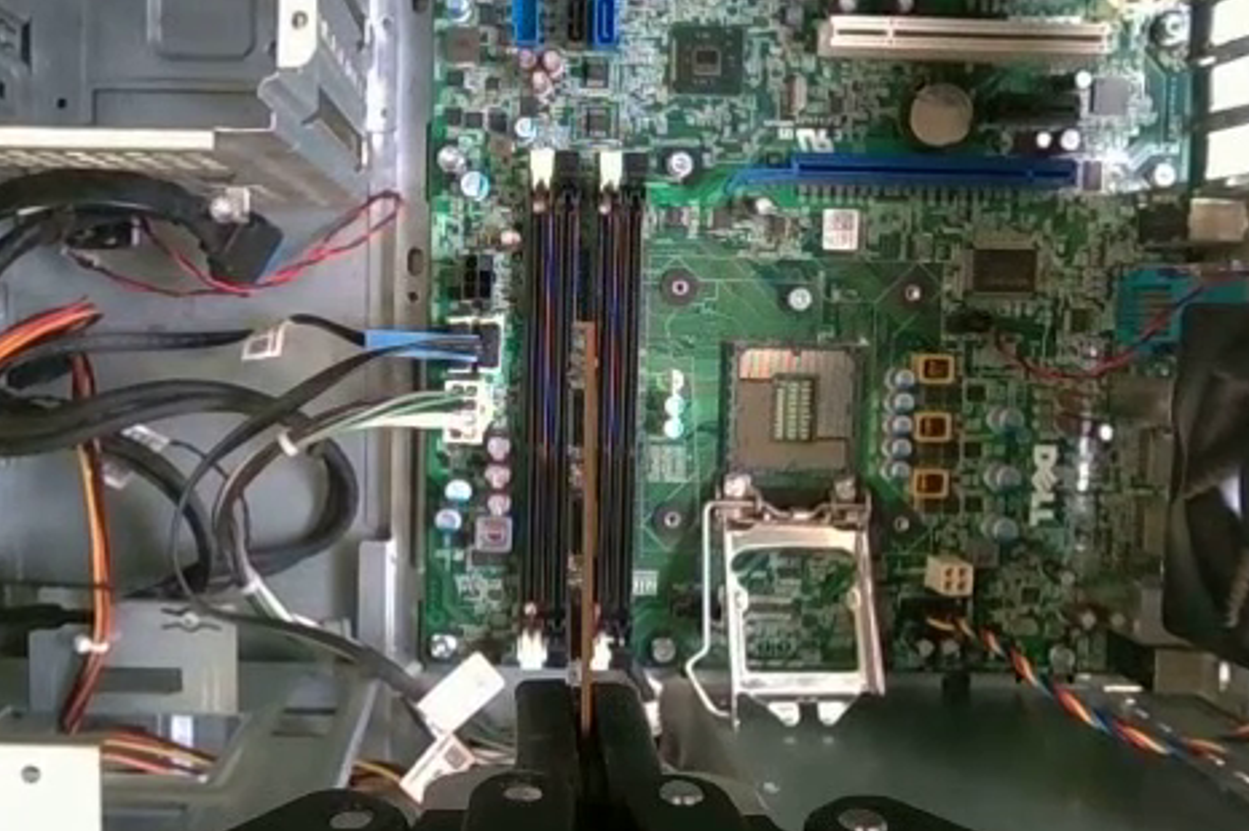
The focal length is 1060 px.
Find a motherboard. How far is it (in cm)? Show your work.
Location: (818, 183)
Edges: (436, 286), (1157, 316)
Size in the image = √((1157 − 436)² + (316 − 286)²) = 722 px
Physical size ≈ 23.0 cm
Depth = focal length × physical size / size in the image = 1060 × 23.0 / 722 = 33.8 cm
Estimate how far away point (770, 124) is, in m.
0.33
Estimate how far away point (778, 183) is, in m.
0.34
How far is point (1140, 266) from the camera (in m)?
0.34
